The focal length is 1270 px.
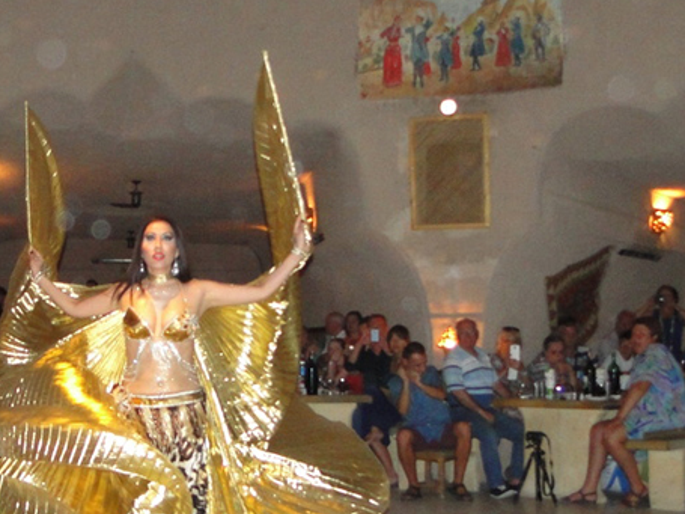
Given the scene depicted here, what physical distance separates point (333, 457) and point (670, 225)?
979 cm

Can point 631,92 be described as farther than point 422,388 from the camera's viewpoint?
Yes

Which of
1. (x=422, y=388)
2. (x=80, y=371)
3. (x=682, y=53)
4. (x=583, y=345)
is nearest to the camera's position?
(x=80, y=371)

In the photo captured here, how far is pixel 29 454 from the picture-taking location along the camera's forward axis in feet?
14.7

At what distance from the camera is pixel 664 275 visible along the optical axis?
14.6 m

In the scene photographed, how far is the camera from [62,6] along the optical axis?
11.7 m

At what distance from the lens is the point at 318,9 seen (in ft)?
39.2

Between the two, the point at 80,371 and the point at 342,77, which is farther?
the point at 342,77

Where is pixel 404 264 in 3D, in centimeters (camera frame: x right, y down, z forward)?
(58, 7, 1226)

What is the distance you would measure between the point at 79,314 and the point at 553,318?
814cm

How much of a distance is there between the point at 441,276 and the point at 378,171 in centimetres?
115

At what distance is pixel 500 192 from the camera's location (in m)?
11.9

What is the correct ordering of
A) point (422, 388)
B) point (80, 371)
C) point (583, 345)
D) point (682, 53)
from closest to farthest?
point (80, 371), point (422, 388), point (682, 53), point (583, 345)

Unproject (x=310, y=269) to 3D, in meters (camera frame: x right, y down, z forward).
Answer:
(-0.38, 0.14, 15.23)

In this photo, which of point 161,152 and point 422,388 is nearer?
point 422,388

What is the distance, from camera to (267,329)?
527cm

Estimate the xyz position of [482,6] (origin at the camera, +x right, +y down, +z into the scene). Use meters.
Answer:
(1.23, -2.21, 11.55)

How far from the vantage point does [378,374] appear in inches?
396

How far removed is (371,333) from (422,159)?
189 cm

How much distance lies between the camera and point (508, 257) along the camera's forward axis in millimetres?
11918

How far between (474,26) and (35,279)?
23.8 feet

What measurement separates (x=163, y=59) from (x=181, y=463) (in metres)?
7.72

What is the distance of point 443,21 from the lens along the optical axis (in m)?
11.7
